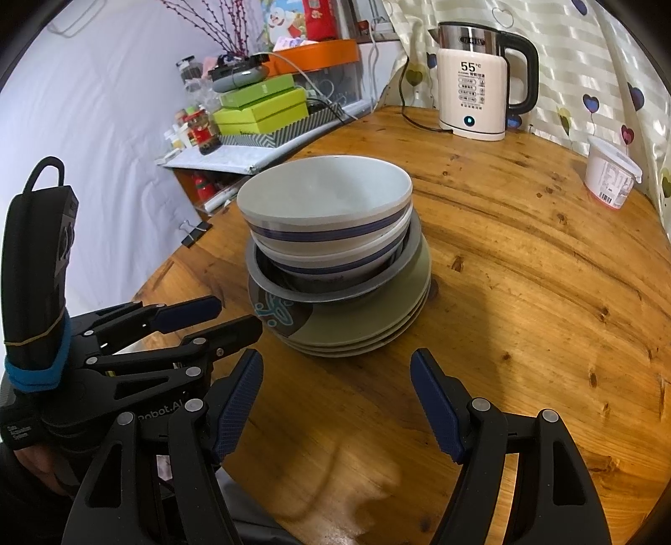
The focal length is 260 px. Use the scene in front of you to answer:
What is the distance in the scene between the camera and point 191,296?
262 mm

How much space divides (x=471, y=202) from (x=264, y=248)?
0.815 ft

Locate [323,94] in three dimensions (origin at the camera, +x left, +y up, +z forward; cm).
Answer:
(3.0, 52.0, 56.5)

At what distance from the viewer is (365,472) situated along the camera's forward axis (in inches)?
5.25

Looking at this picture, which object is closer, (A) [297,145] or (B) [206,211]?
(A) [297,145]

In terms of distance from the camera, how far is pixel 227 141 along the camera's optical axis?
1.978 ft

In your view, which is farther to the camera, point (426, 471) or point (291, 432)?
point (291, 432)

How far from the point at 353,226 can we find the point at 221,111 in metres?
0.72

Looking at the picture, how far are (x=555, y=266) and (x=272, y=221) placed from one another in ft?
0.86

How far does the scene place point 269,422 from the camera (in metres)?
0.17

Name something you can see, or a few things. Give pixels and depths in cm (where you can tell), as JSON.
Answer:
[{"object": "white tub", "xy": [611, 176]}, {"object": "metal dish", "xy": [399, 264], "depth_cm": 15.0}, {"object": "white electric kettle", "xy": [478, 80]}, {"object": "round wooden table", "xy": [524, 293], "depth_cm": 18.4}]

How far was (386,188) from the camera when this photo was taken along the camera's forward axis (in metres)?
0.17

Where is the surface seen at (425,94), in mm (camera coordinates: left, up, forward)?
(-245, 513, 523)

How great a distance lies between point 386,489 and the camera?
12.3 centimetres

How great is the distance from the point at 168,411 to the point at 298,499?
0.376 ft

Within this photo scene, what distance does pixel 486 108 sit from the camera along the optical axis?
32.2 cm

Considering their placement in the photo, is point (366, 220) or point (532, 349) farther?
point (532, 349)

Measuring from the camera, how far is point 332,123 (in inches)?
21.98
